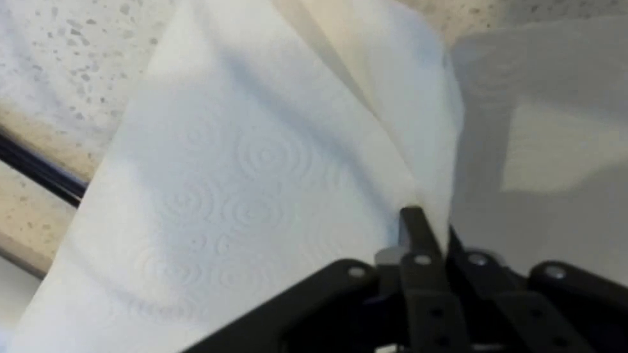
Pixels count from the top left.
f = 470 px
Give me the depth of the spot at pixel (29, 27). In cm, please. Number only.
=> 21.1
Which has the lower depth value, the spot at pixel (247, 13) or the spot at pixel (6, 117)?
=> spot at pixel (247, 13)
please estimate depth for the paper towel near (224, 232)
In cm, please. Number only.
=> 23.1
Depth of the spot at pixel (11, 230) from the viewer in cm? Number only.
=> 26.4
